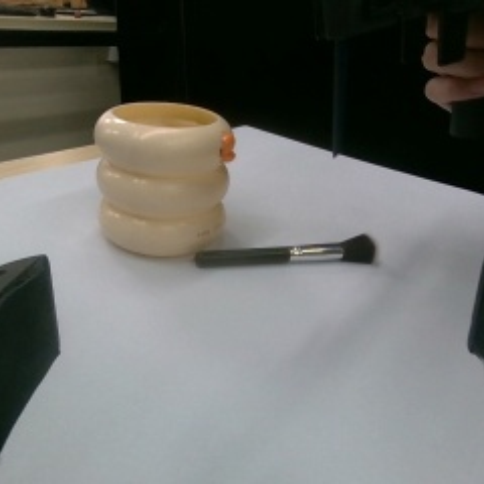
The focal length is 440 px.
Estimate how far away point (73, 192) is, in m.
0.427
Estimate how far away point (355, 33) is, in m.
0.218
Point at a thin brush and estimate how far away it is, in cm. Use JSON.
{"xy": [355, 249], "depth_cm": 35.1}
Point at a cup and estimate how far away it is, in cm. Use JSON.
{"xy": [166, 142], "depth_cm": 28.9}
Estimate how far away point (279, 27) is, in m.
1.100
